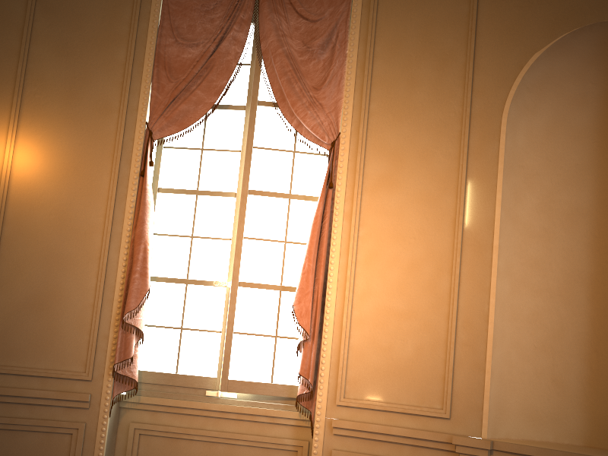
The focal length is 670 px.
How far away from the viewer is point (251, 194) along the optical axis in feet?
14.9

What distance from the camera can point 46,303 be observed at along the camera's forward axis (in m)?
4.27

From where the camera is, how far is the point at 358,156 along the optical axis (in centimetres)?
428

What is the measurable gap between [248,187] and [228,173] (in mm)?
249

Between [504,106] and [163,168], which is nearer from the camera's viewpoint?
[504,106]

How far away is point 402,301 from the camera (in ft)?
13.0

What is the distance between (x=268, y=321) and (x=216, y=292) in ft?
1.40

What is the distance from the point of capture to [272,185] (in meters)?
4.56

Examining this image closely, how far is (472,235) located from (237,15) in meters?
2.22

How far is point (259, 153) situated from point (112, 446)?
7.16ft

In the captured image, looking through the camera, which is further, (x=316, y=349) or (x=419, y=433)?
(x=316, y=349)

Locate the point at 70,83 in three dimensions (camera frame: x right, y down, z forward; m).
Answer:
(-1.53, -0.94, 4.54)

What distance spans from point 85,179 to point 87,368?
4.00 feet

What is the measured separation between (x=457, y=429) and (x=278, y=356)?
1265 millimetres

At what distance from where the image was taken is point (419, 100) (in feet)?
13.8

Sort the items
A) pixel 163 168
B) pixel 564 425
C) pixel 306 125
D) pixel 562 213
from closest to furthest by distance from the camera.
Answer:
pixel 564 425
pixel 562 213
pixel 306 125
pixel 163 168

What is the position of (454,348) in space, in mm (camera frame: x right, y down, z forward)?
(845, 677, 3739)

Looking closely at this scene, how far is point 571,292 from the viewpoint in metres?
3.83

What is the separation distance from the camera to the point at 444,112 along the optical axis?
162 inches

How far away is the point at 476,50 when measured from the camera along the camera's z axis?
13.5ft

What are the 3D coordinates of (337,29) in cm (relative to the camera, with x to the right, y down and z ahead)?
(22, -130, 455)

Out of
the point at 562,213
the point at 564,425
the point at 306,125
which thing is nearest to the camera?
the point at 564,425
